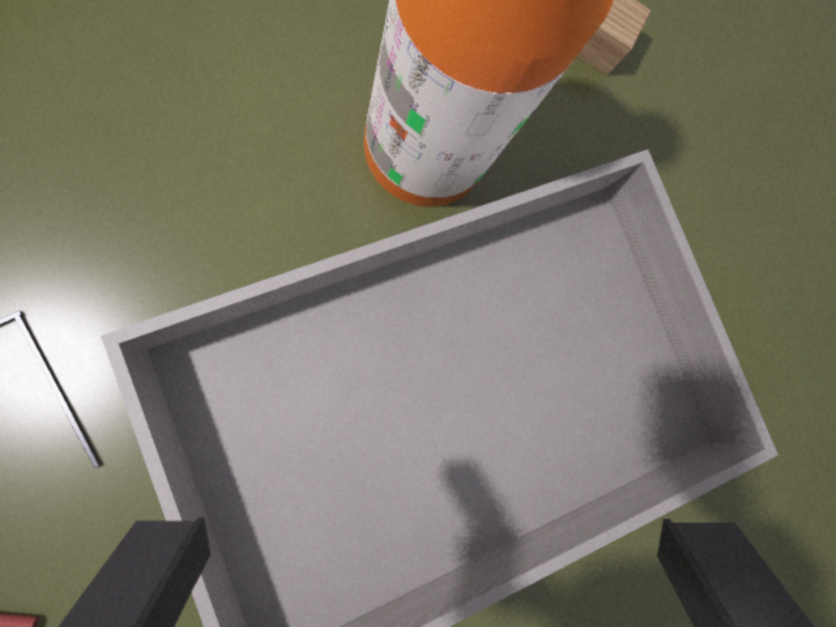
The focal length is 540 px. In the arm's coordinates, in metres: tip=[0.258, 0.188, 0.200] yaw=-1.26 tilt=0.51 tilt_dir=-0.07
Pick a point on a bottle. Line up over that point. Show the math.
Bottle: at (464, 86)
Where the gripper would land: (360, 444)
Gap right in the image: about 0.024 m
Gap up in the image: about 0.127 m
Image right, in the arm's axes = (cos(yaw), sin(yaw)) = (cos(-1.26), sin(-1.26)) = (0.306, -0.952)
Image up, in the arm's axes = (-sin(yaw), cos(yaw)) = (0.952, 0.306)
Move = gap right * image right + gap up * image up = 0.024 * (0.306, -0.952) + 0.127 * (0.952, 0.306) = (0.128, 0.016) m
New position = tip + move = (0.258, 0.188) + (0.128, 0.016) = (0.386, 0.204) m
Distance to move = sqrt(0.128^2 + 0.016^2) = 0.129 m
Lined up before moving (within 0.02 m)? 0.129 >= 0.02, so no
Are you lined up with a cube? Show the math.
Cube: at (615, 35)
Where the gripper would land: (360, 444)
Gap right in the image: about 0.135 m
Gap up in the image: about 0.218 m
Image right, in the arm's axes = (cos(yaw), sin(yaw)) = (cos(-1.26), sin(-1.26)) = (0.306, -0.952)
Image up, in the arm's axes = (-sin(yaw), cos(yaw)) = (0.952, 0.306)
Move = gap right * image right + gap up * image up = 0.135 * (0.306, -0.952) + 0.218 * (0.952, 0.306) = (0.249, -0.062) m
New position = tip + move = (0.258, 0.188) + (0.249, -0.062) = (0.507, 0.126) m
Distance to move = sqrt(0.249^2 + (-0.062)^2) = 0.257 m
Lined up (within 0.02 m)? 0.257 >= 0.02, so no
